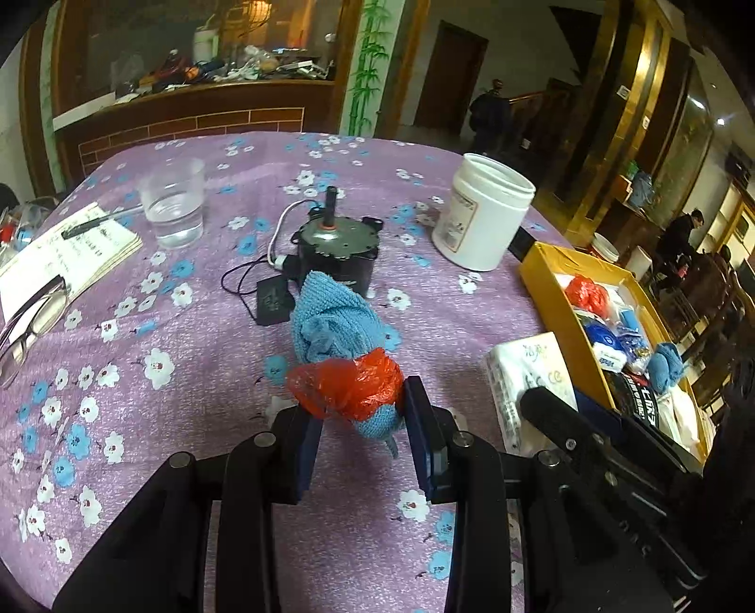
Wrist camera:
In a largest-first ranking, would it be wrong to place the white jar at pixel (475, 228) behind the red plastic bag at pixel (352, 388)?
yes

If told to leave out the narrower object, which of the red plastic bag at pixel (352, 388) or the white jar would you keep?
the white jar

